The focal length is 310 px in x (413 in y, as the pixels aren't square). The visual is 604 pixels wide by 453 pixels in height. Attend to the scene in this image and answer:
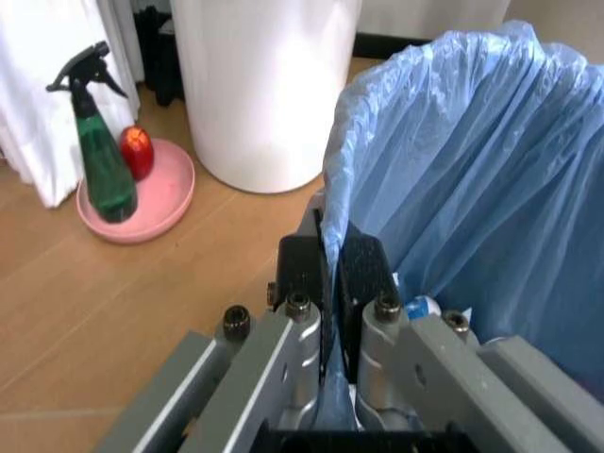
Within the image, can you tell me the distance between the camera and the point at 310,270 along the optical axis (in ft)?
0.330

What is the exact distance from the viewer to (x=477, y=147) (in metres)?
0.197

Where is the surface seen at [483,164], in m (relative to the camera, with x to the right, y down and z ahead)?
(0.124, -0.032, 0.204)

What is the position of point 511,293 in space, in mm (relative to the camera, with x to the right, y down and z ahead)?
(164, 38, 234)

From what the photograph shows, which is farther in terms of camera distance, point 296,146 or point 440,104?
point 296,146

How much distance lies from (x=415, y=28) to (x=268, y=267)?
84.1 cm

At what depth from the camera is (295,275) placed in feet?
0.329

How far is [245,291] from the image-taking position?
1.764 feet

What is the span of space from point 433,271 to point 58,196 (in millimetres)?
646

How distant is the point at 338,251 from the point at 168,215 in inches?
21.49

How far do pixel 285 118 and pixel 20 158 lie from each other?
487 millimetres

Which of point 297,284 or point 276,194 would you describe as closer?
point 297,284

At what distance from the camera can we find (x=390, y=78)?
0.153m

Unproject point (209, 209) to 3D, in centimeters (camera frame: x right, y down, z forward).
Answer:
(-18.6, -2.7, 61.9)

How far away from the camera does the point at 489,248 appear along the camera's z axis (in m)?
0.235

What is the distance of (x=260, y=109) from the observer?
53.7 centimetres

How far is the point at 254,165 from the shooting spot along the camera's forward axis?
0.606 metres

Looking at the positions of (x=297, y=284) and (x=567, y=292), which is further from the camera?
(x=567, y=292)

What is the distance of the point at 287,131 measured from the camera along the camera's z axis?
57.0 centimetres

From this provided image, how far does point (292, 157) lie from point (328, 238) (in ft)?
1.694

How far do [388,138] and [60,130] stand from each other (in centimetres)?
60.3

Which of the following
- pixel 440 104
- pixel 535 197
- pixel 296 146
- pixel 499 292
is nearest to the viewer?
pixel 440 104

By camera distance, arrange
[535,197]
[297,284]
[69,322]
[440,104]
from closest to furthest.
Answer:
1. [297,284]
2. [440,104]
3. [535,197]
4. [69,322]
